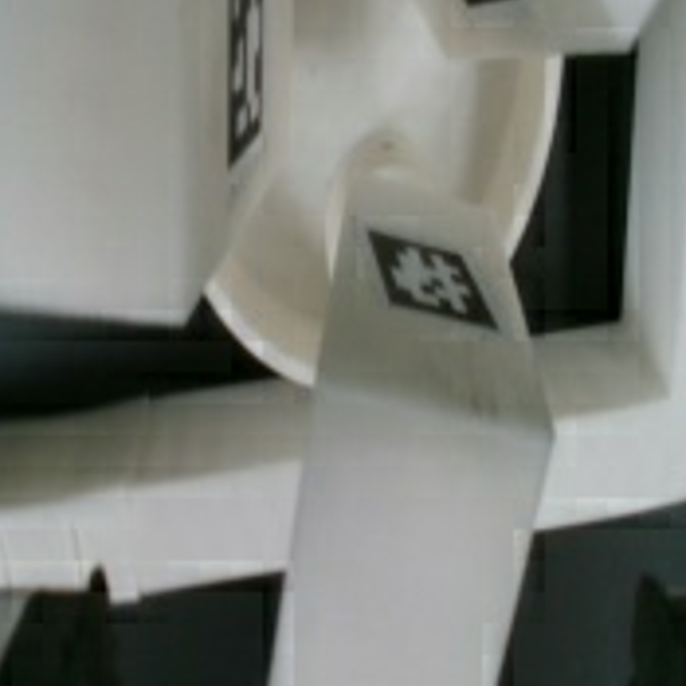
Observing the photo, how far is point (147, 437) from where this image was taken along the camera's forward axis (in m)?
0.19

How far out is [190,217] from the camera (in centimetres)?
9.0

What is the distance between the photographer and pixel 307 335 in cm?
17.4

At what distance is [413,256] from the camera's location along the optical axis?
11.7 centimetres

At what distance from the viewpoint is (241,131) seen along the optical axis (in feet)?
0.37

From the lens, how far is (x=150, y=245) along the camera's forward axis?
0.293 ft

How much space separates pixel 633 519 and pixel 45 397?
0.20 meters

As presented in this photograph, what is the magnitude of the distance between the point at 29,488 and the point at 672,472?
18.3 centimetres

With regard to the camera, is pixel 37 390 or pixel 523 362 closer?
pixel 523 362

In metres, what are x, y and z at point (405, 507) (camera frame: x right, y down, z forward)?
(0.009, 0.013, 0.087)

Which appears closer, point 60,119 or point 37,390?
point 60,119

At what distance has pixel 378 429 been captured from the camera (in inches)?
3.29

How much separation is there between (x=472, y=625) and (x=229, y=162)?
0.192 ft

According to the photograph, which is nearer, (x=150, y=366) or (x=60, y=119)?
(x=60, y=119)

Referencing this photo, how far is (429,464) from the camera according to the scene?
86mm

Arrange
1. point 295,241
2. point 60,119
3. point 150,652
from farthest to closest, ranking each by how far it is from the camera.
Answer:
point 150,652 → point 295,241 → point 60,119

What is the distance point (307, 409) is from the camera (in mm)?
186

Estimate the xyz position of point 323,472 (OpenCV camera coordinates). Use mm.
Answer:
(-3, 10, 84)

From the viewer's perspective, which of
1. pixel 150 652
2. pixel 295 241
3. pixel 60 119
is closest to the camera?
pixel 60 119

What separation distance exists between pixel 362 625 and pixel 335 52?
0.10 m

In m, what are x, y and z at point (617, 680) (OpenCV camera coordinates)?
(0.104, 0.072, 0.241)

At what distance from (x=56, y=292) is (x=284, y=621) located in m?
0.04
